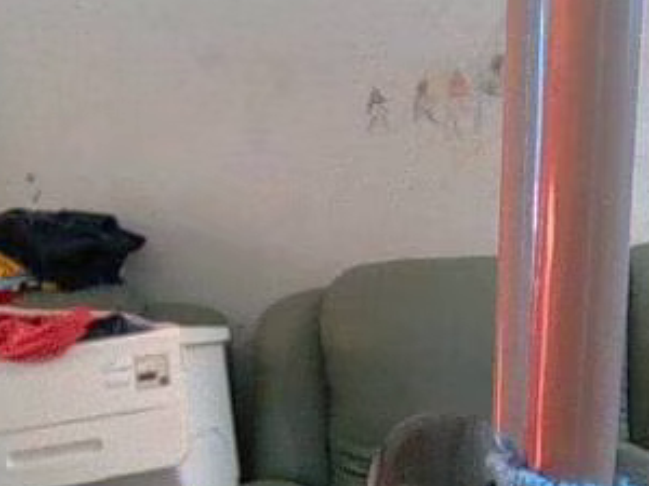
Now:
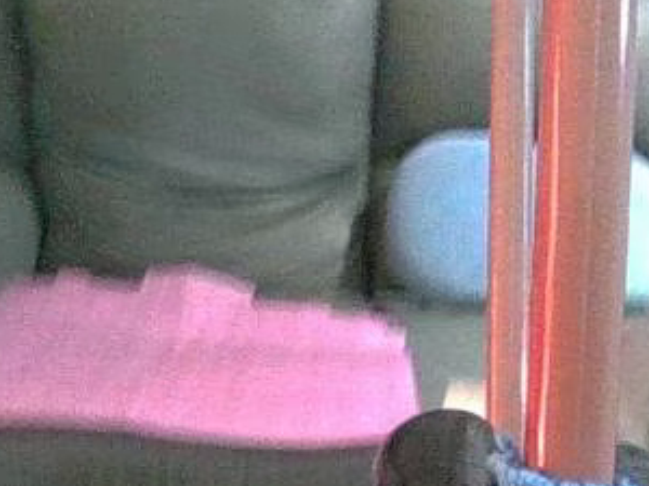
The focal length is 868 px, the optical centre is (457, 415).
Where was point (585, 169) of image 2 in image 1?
moved
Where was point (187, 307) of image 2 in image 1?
out of view
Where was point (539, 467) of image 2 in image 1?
on the gripper
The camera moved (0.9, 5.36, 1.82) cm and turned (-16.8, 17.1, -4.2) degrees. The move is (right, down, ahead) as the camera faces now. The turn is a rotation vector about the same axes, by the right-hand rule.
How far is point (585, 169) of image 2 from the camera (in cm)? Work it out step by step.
Match in image 1: it moved, so can't triangulate
Estimated depth ≈ 6.6 cm
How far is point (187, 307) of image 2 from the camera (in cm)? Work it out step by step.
Match in image 1: out of view, so can't triangulate
Estimated depth ≈ 118.2 cm
